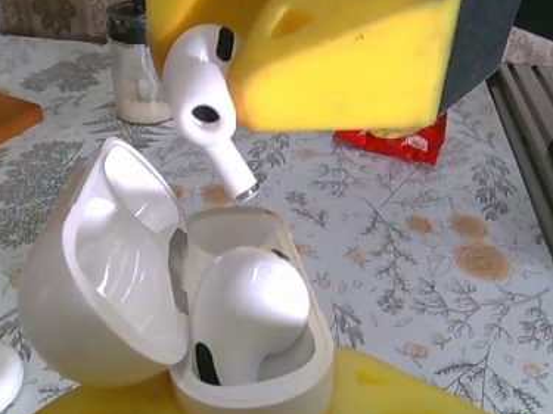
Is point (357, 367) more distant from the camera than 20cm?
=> No
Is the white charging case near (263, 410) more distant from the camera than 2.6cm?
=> Yes
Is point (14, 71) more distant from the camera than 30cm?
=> Yes
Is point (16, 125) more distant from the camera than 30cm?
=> Yes
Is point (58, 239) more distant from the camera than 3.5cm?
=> Yes
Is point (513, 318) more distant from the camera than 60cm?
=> No
